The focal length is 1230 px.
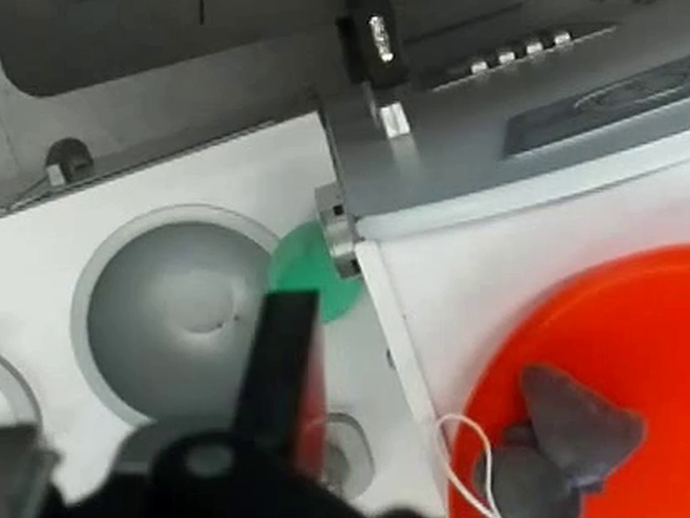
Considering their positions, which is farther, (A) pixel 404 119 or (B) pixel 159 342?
(B) pixel 159 342

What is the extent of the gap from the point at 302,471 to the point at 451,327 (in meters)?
0.348

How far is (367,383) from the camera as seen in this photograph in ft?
2.802

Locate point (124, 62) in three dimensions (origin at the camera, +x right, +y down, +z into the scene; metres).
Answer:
(-0.096, -0.086, 0.545)

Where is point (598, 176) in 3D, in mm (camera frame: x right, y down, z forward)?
(86, -28, 409)

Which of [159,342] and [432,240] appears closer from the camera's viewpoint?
[432,240]

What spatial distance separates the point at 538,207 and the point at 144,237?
0.438 metres

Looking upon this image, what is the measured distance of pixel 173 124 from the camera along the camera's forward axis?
123.5 cm

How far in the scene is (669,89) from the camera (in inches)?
18.55

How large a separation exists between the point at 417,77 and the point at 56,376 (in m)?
0.315

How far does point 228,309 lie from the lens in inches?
34.51

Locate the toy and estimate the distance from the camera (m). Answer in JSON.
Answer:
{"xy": [571, 433], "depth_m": 0.440}

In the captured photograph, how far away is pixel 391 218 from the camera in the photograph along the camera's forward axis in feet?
1.448

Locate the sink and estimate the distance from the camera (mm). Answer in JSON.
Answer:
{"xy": [156, 336], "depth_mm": 866}

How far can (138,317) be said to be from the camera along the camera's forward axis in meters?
0.858

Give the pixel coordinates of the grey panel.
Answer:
(466,156)

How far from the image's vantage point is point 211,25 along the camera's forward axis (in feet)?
1.780

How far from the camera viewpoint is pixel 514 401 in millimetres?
465

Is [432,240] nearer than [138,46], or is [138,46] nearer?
[432,240]

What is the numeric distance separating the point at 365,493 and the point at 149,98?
52.7 cm
